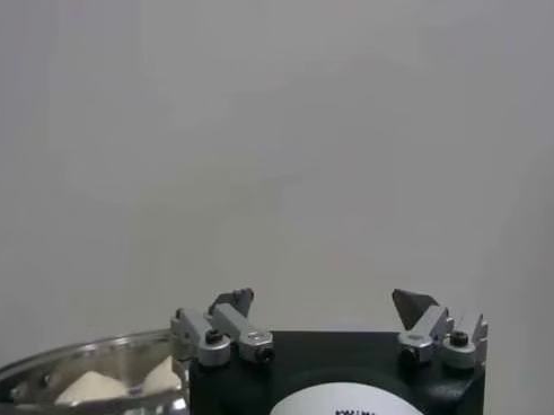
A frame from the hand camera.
Can you tell how far the surface at [89, 107] is from the camera?
Maybe 0.83 meters.
What is the depth value of the surface at [541, 17]?
Approximately 0.60 meters.
Let me know the depth of the surface at [121, 231].
Roughly 0.79 meters from the viewpoint.
From the camera, how far is the surface at [501, 63]?
About 0.62 meters.
Could you figure out which of the surface at [446, 59] and the surface at [148, 324] is farther away?
Farther: the surface at [148, 324]
